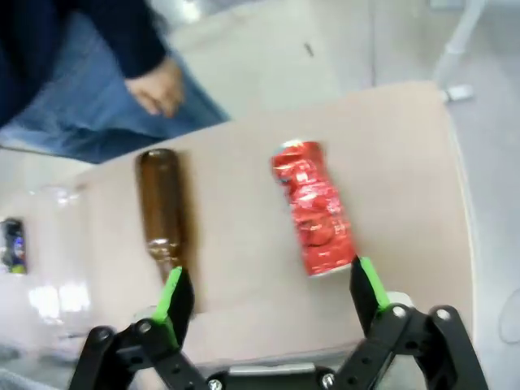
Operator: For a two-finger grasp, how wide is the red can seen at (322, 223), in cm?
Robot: ~5 cm
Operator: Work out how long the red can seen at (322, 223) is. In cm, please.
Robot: ~13 cm
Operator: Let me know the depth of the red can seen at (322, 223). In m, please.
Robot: ~0.26 m
